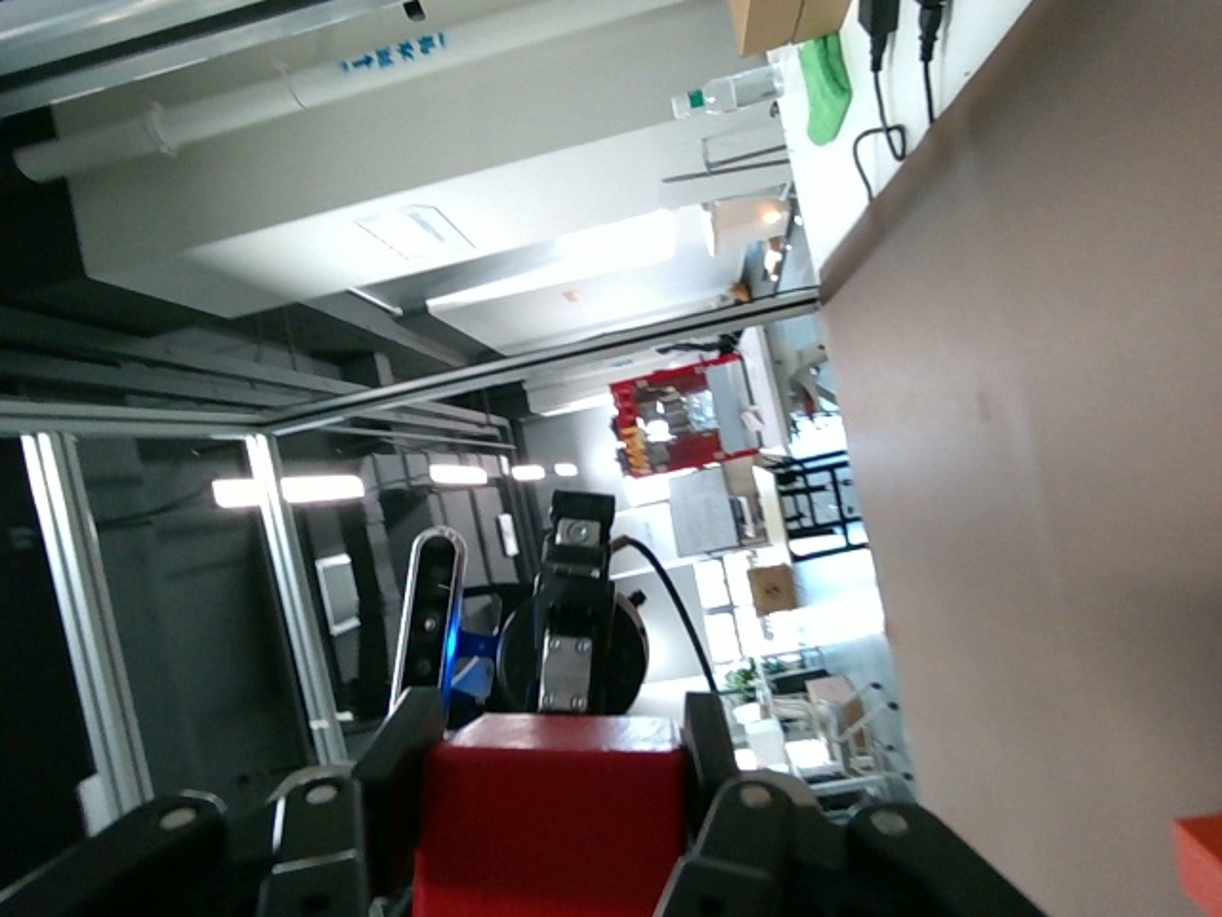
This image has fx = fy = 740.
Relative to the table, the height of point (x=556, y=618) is 37 cm.
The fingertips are 34 cm off the table.
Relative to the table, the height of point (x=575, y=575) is 36 cm.
